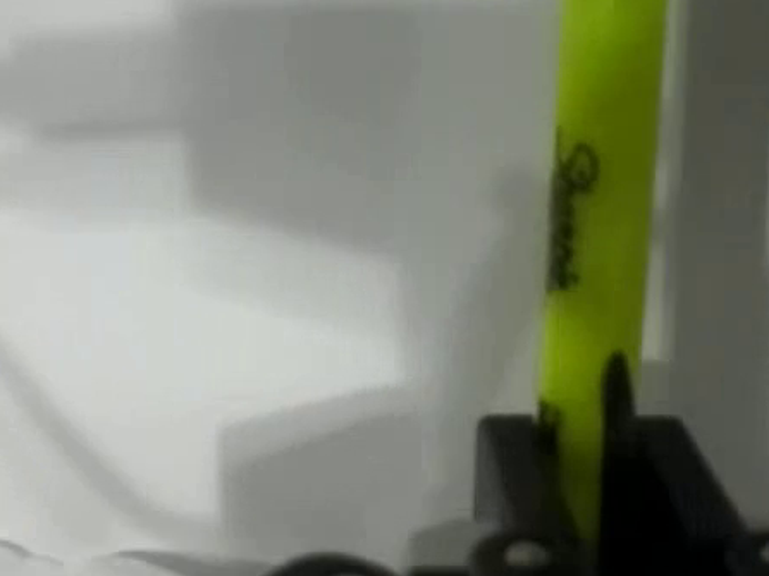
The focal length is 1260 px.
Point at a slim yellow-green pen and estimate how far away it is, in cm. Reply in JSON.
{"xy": [618, 215], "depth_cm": 15.1}
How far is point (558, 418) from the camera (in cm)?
16.0
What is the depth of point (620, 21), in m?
0.144
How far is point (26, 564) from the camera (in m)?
0.210
